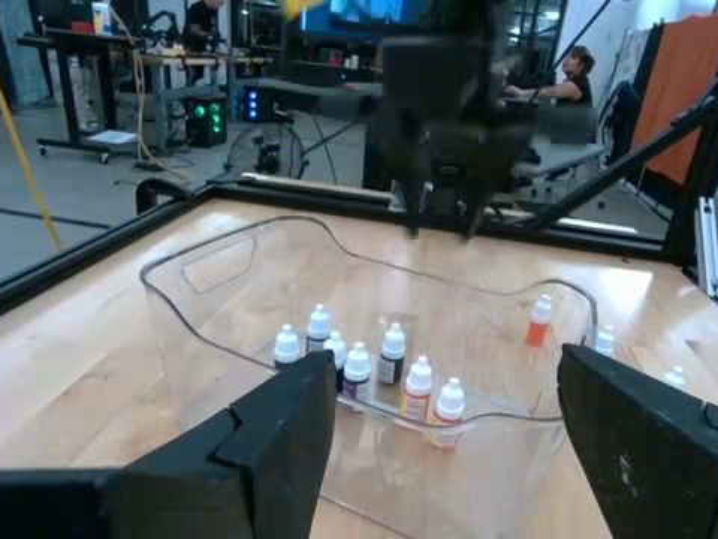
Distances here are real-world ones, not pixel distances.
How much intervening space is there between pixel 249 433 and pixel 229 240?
0.581m

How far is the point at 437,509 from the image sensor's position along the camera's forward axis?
0.277m

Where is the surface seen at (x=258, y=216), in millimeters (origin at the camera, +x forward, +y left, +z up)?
(717, 144, 77)

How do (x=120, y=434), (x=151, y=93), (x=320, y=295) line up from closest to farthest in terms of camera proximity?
(x=120, y=434) < (x=320, y=295) < (x=151, y=93)

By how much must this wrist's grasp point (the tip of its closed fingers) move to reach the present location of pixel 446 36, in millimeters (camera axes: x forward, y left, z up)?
(143, -27, 142)

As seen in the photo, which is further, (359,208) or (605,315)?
(359,208)

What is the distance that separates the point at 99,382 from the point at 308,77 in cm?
107.0

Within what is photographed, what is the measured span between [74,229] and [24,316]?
8.669 feet

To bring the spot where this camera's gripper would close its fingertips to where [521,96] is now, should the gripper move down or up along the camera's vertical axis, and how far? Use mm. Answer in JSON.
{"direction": "up", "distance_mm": 127}

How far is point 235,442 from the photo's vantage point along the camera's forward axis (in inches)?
2.59

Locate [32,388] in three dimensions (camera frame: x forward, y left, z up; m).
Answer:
(0.355, 0.228, -0.083)

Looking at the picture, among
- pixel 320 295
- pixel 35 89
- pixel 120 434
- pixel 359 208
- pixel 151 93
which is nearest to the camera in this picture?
pixel 120 434

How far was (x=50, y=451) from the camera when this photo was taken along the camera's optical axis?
1.003 feet

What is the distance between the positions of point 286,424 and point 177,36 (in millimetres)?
4428

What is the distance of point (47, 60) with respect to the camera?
16.588 feet

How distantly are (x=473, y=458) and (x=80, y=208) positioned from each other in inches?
126.97

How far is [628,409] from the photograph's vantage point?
0.241 ft

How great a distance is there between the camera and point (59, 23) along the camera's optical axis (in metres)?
3.711

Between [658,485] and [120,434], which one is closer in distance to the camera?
[658,485]

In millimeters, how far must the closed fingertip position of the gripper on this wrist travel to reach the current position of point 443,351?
339

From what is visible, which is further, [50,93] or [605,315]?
[50,93]

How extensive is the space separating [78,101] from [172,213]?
3790mm

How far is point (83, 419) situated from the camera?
0.331 metres

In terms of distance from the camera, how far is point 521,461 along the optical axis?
31.3 cm

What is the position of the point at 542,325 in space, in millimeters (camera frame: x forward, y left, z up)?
(468, -183, -56)

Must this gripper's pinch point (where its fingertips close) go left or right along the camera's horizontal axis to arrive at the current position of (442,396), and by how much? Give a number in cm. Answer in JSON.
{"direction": "right", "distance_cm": 3.6}

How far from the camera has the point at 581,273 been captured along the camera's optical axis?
2.079 ft
